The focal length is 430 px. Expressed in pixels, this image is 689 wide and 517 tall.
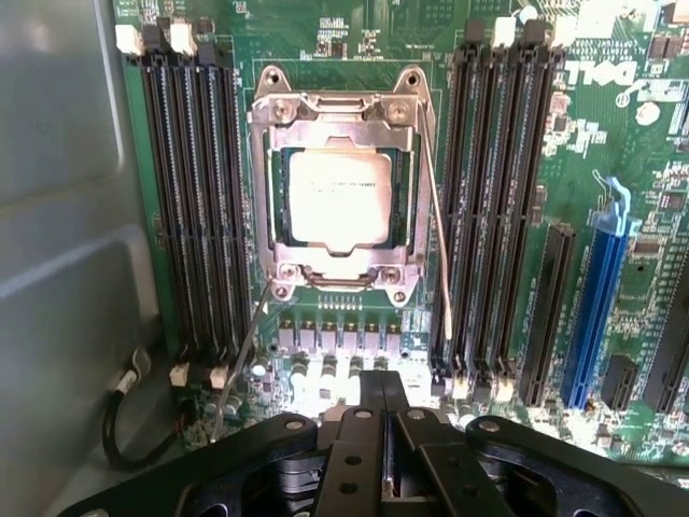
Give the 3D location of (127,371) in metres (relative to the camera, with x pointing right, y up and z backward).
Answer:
(-0.101, -0.050, -0.197)

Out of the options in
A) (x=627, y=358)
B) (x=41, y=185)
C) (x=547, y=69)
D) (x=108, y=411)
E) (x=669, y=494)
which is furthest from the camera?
(x=627, y=358)

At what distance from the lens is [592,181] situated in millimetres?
175

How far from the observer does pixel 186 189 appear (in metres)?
0.184

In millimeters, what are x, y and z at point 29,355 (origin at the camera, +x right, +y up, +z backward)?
(-104, -31, -138)

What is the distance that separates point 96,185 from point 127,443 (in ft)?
0.376

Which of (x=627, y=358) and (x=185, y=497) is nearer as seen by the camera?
(x=185, y=497)

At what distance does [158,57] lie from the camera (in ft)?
0.511

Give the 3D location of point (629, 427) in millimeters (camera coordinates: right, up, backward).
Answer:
(148, -85, -217)

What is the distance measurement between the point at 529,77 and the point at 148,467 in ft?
0.788

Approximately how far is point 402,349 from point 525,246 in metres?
0.075

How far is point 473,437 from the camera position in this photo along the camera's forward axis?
98 millimetres

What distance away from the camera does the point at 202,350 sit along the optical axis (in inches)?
8.38

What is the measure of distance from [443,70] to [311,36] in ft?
0.173

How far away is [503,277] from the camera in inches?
7.50

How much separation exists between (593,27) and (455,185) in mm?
75

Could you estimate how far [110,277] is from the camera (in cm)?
18.0

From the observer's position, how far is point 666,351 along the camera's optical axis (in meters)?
0.195

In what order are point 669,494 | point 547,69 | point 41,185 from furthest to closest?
point 547,69 → point 41,185 → point 669,494

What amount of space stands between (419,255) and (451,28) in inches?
3.58

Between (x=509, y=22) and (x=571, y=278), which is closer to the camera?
(x=509, y=22)

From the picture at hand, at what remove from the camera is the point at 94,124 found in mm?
161

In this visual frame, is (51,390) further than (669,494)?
Yes
